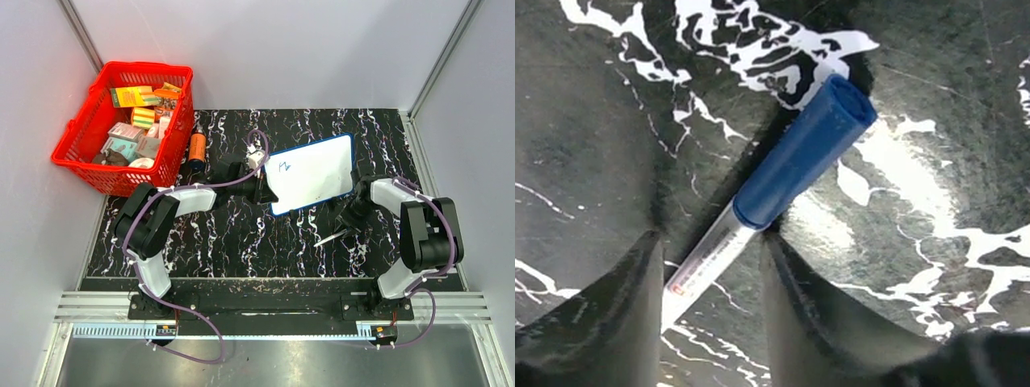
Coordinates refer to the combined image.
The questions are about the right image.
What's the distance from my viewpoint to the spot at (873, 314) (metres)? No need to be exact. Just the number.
0.09
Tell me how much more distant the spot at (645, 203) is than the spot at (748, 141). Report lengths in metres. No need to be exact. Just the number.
0.02
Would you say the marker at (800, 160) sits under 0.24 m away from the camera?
yes
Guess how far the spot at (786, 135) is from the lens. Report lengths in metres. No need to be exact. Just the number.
0.11
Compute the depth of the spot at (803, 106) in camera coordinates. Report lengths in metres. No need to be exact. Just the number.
0.11
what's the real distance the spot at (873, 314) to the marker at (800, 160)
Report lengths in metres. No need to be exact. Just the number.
0.03
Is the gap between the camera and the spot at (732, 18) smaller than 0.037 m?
no
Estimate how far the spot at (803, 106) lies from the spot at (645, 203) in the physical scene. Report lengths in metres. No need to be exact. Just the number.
0.05
